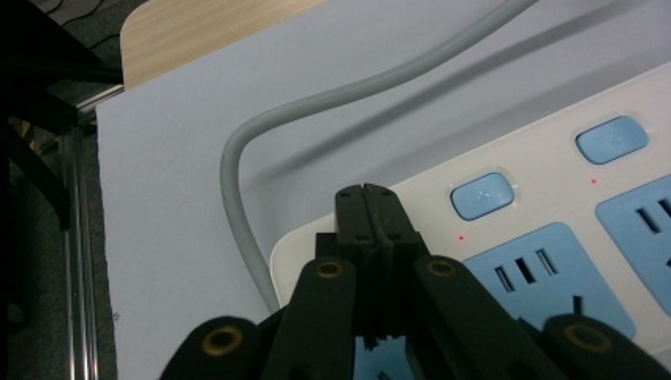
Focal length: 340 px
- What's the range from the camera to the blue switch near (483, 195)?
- I'd estimate 10.8 centimeters.
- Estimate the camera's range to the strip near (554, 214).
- Roughly 10.1 centimeters from the viewpoint.
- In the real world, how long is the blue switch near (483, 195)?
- Probably 1.9 centimeters.
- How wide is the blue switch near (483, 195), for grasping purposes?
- Maybe 1.2 centimeters.
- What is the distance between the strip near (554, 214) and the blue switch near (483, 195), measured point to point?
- I'd say 2.0 centimeters.
